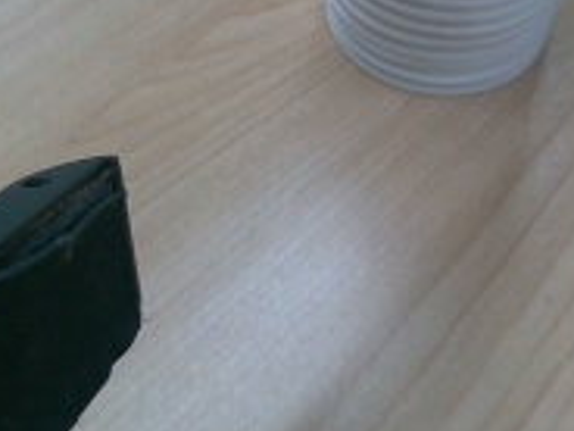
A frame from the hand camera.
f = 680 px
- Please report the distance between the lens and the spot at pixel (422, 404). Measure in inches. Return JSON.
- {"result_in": 6.1}
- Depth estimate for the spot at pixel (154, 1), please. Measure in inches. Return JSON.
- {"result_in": 8.8}
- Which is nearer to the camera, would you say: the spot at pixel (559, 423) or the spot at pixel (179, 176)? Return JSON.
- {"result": "spot at pixel (559, 423)"}
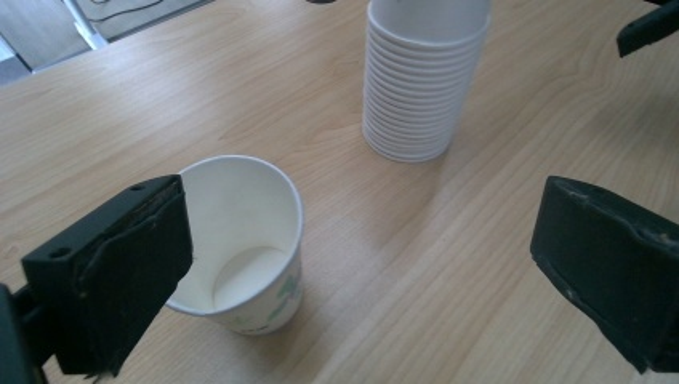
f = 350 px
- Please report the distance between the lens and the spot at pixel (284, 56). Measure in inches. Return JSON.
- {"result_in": 13.8}
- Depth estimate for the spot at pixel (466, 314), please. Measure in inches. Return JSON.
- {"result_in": 7.8}
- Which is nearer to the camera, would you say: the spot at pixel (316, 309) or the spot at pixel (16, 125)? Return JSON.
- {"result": "spot at pixel (316, 309)"}
